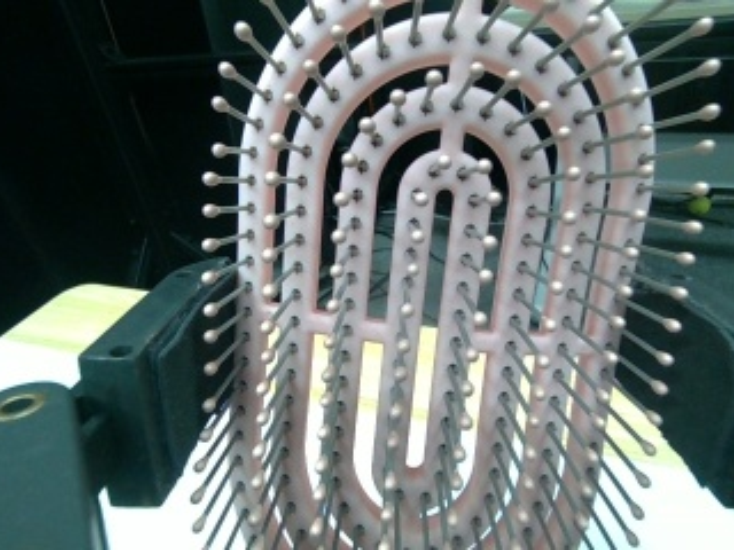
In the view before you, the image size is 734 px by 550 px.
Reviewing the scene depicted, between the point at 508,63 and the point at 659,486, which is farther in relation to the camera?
the point at 659,486

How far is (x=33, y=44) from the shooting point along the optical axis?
3.503ft

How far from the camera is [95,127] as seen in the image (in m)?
1.207

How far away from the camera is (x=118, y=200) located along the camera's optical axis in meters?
1.324

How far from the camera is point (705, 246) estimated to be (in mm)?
1521

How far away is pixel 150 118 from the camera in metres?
1.232

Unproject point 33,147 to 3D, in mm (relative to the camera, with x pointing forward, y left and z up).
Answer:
(1115, 734, 281)

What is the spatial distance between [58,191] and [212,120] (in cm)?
39.2

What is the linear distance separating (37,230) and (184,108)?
0.433 m

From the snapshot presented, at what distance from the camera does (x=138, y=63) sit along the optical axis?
1.126 meters

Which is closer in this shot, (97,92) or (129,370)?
(129,370)

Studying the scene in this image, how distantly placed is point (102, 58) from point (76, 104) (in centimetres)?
12.3

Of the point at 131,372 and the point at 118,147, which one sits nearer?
the point at 131,372

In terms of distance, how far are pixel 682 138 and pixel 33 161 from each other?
1.639 m

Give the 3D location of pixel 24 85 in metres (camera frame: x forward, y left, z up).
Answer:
(1.076, 0.728, 0.403)

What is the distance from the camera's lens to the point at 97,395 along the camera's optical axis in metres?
0.070

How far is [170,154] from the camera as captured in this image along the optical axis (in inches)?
50.89
